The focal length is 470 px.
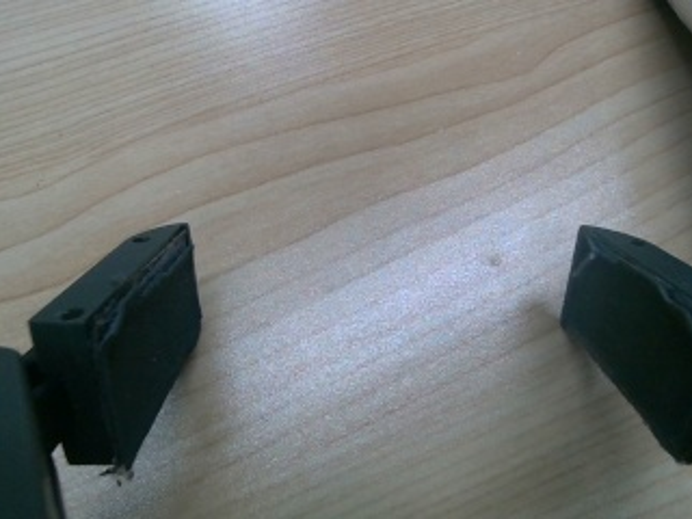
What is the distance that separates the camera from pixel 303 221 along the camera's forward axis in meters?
0.12

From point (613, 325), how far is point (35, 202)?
132 millimetres

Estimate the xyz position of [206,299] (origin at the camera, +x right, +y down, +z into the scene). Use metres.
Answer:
(-0.032, 0.009, 0.108)

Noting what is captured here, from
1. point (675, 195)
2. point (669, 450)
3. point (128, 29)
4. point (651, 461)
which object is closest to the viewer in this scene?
point (669, 450)

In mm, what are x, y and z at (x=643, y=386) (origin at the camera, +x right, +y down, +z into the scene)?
(48, 21, 75)

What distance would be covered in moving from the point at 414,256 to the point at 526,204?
0.03 meters

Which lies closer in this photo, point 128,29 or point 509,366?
point 509,366

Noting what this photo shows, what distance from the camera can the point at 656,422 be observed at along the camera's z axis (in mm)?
72

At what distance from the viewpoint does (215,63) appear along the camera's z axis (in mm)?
136

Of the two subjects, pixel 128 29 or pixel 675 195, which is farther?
pixel 128 29

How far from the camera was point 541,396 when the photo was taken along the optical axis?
100 millimetres

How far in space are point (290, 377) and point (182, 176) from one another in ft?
0.19

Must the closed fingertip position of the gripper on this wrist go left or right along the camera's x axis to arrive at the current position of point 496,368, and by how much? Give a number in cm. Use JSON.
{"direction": "right", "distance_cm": 2.7}

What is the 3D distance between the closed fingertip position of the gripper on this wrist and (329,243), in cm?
1.2

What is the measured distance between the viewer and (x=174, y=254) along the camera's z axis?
86 mm

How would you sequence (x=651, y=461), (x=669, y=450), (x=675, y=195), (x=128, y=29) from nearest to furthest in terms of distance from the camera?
(x=669, y=450) → (x=651, y=461) → (x=675, y=195) → (x=128, y=29)

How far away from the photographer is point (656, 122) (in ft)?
0.43

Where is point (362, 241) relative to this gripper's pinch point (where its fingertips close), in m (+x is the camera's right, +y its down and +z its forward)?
(-0.002, 0.000, 0.006)

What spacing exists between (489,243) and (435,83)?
5.1cm

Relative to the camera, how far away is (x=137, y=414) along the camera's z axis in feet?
0.24

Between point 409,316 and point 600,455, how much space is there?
48 mm

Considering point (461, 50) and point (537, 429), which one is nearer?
point (537, 429)

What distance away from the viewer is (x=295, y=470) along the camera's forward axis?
94 millimetres

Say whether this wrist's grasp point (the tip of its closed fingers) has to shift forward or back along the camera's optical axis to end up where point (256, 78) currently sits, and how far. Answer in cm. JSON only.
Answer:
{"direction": "forward", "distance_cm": 2.7}

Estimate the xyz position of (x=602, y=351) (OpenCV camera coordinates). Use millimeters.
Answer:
(47, 17, 85)

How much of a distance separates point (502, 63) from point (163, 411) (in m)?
0.13

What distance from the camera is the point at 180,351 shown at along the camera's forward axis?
0.294 feet
